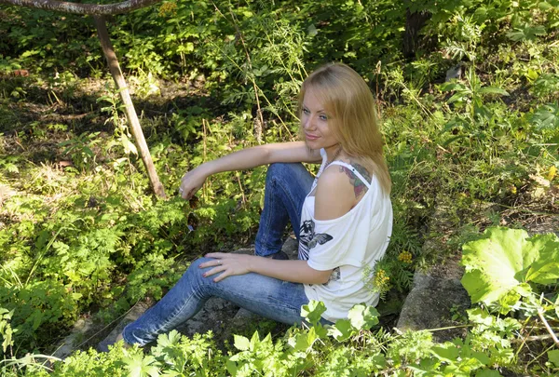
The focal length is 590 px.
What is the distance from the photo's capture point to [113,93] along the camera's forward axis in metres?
3.73

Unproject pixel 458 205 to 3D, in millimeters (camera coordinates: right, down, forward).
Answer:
(893, 83, 2924)

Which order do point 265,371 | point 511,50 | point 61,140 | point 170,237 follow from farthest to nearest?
point 61,140 → point 511,50 → point 170,237 → point 265,371

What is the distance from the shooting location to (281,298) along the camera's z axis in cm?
242

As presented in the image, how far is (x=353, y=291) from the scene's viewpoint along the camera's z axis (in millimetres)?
2375

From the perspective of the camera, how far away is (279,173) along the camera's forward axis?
9.35 feet

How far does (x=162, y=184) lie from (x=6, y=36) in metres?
4.00

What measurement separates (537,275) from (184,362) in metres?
1.26

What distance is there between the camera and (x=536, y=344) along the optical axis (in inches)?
83.4

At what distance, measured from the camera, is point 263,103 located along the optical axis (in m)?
5.26

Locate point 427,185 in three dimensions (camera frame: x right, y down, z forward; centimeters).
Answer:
(80, -2, 318)

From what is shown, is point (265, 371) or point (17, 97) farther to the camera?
point (17, 97)

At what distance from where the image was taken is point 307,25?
16.0 feet

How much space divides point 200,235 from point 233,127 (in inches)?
34.0

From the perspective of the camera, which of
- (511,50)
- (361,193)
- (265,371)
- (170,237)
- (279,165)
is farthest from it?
(511,50)

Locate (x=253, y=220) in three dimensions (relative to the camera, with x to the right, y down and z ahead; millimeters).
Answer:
(-156, 193, 3584)

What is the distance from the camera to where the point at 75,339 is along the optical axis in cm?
305

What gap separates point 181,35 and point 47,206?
225cm

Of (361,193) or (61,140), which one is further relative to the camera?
(61,140)

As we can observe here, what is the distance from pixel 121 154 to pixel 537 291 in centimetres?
358

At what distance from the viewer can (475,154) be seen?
334cm

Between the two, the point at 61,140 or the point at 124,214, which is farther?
the point at 61,140

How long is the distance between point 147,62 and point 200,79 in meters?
0.56
